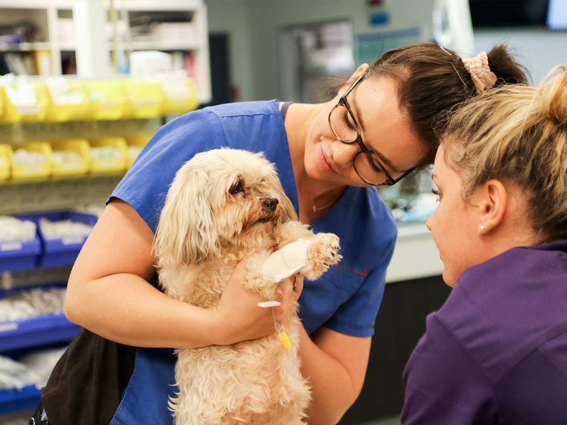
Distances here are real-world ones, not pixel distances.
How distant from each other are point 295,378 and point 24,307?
2050mm

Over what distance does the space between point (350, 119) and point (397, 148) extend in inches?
5.1

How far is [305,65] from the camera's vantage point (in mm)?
10288

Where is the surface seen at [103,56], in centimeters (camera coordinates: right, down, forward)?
(-97, -84, 357)

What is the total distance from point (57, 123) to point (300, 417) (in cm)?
236

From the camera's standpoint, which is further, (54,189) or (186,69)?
(186,69)

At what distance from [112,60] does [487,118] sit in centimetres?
433

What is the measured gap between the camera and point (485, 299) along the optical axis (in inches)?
36.9

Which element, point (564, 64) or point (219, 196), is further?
point (219, 196)

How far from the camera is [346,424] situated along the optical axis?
369 centimetres

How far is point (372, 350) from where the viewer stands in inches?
145

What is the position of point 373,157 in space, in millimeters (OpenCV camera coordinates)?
(209, -129, 1556)

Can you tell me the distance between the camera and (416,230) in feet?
12.6

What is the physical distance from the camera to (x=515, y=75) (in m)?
1.58

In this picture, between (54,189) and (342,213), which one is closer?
(342,213)

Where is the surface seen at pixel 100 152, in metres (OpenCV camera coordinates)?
(-0.90, -0.30, 3.28)

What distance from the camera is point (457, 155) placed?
1179mm

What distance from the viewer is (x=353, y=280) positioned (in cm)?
167

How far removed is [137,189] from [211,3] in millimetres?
9295

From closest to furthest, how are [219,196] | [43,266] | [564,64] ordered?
[564,64] → [219,196] → [43,266]

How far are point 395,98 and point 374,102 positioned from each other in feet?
0.16

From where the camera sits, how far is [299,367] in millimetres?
1605

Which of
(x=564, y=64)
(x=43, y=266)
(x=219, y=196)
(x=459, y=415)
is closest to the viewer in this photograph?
(x=459, y=415)
